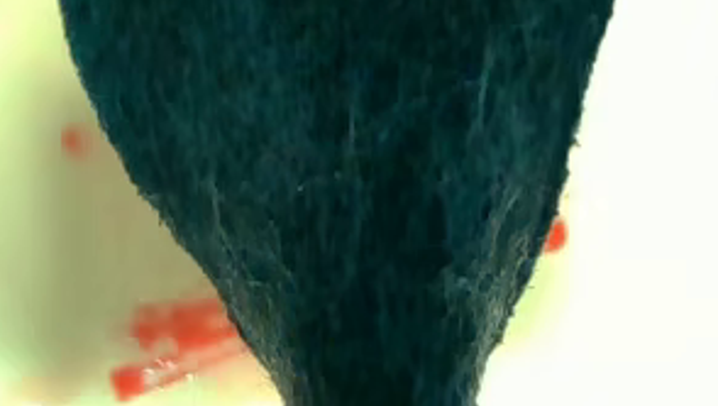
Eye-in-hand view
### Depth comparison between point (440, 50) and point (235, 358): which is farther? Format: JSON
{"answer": "point (235, 358)"}

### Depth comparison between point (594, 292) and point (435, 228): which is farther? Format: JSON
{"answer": "point (594, 292)"}

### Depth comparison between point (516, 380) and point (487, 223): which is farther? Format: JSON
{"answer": "point (516, 380)"}

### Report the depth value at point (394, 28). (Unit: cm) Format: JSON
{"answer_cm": 6.0}

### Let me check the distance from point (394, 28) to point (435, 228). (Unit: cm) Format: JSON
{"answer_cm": 1.6}

